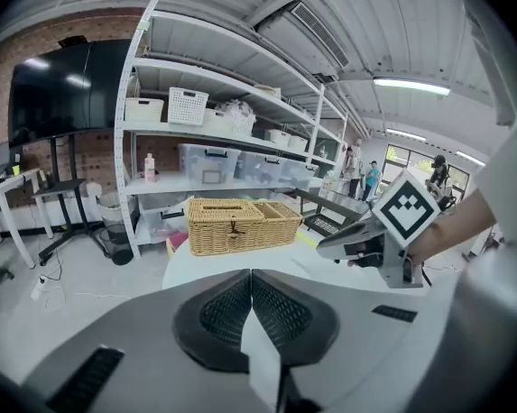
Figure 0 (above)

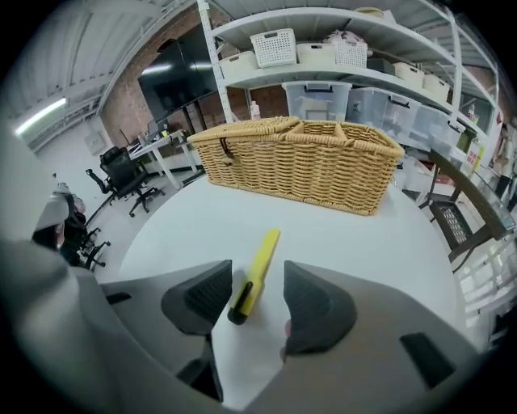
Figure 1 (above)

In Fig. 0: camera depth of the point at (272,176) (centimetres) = 137.4
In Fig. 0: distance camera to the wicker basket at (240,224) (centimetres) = 30.2
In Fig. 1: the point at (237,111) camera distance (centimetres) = 130.7
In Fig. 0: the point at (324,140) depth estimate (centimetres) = 239.6
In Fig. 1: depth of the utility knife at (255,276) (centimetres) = 10.3
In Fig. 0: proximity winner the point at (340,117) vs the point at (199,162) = point at (199,162)
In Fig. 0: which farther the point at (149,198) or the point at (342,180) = point at (342,180)
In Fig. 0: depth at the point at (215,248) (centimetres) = 30.0
